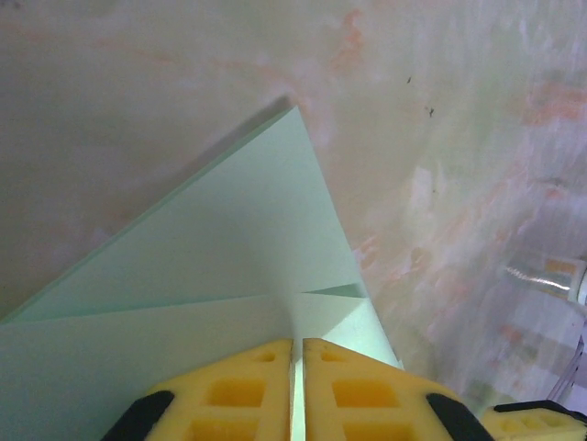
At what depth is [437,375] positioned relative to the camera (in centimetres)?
17.1

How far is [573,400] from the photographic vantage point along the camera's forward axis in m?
0.590

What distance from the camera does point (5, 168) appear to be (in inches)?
1.88

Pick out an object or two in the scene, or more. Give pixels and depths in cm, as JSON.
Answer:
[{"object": "folded wings", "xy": [239, 240], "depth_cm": 7.5}]

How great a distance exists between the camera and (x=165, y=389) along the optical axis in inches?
2.58

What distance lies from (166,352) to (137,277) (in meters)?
0.017

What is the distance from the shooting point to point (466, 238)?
0.514ft

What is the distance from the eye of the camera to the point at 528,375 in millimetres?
325

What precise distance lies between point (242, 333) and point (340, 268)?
34 millimetres

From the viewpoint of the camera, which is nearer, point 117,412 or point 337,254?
point 117,412

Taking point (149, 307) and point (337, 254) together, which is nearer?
point (149, 307)

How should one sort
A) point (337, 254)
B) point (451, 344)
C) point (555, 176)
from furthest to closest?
point (555, 176) > point (451, 344) > point (337, 254)

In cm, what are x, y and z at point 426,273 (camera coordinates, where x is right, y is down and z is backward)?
(5.1, 2.0, -13.8)

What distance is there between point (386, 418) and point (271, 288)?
37 mm

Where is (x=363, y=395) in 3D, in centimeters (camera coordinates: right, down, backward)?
(1.4, 3.5, -7.1)

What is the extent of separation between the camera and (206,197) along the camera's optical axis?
0.224ft

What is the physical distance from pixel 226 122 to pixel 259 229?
0.023 m

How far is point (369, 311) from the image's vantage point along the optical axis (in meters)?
0.115
